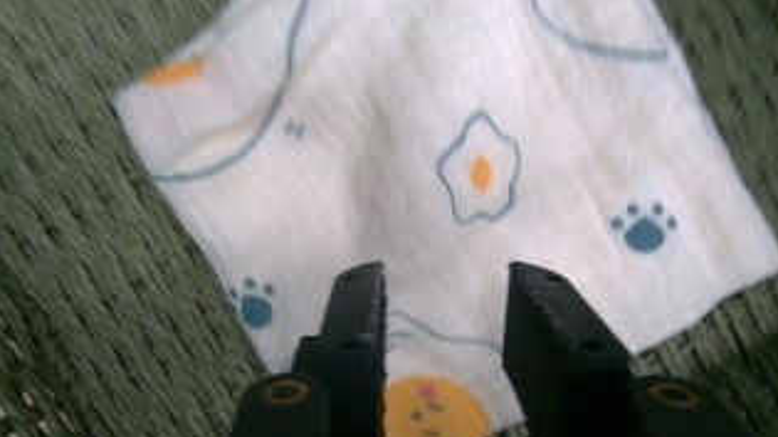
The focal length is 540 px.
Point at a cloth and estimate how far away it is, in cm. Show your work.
Location: (458, 164)
Opposite edges: (227, 291), (672, 40)
Size in pixels = sqrt((672 - 227)**2 + (291 - 40)**2) = 511 px
True size ~ 16.4 cm
Distance = focal length * true size / size in pixels = 540 * 16.4 / 511 = 17.3 cm
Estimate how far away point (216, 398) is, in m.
0.17
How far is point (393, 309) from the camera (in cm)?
17.1
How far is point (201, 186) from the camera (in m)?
0.17
